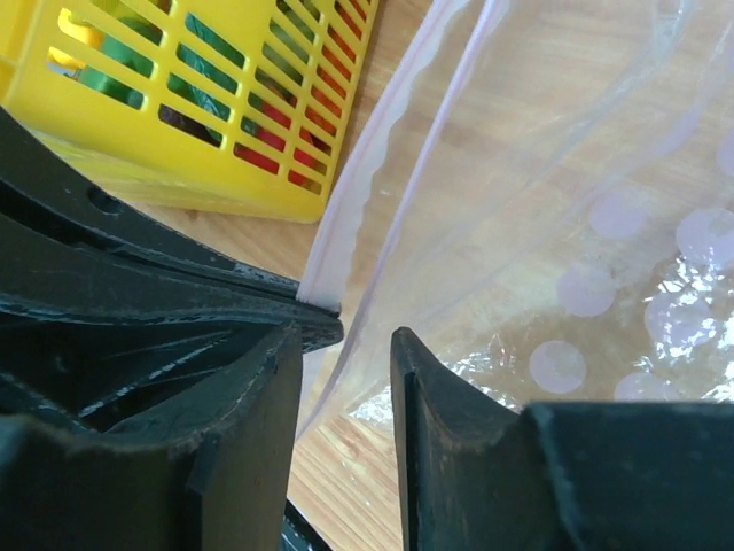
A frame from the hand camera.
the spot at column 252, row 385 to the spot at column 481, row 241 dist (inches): 9.0
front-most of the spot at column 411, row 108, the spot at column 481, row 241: spot at column 481, row 241
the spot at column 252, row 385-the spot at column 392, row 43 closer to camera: spot at column 252, row 385
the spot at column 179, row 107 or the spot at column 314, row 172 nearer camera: spot at column 179, row 107
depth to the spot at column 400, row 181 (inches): 13.3
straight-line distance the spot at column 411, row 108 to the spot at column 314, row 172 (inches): 3.3
